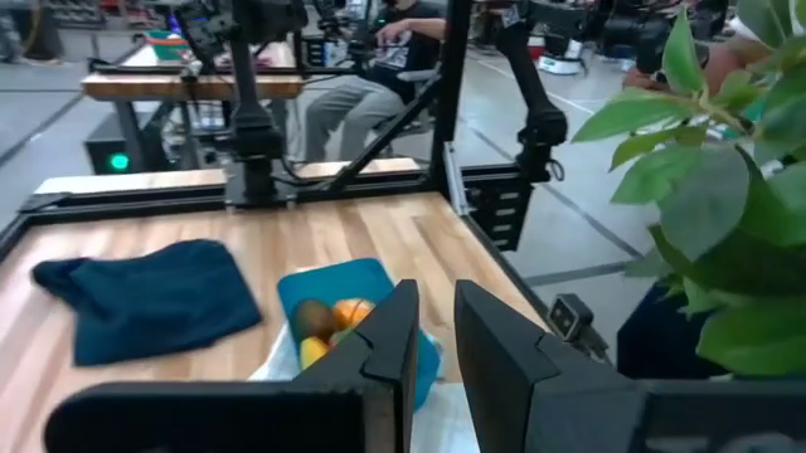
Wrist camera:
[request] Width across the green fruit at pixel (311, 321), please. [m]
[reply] Close to 0.050 meters.
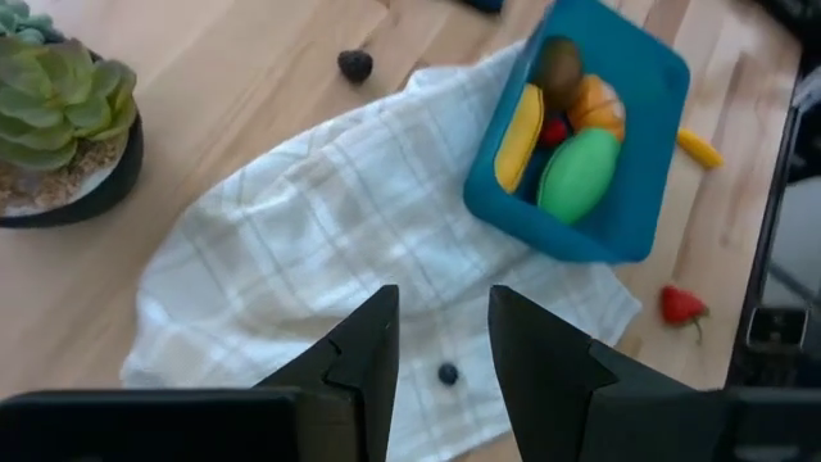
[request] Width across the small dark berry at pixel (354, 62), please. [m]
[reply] Close to 0.026 meters.
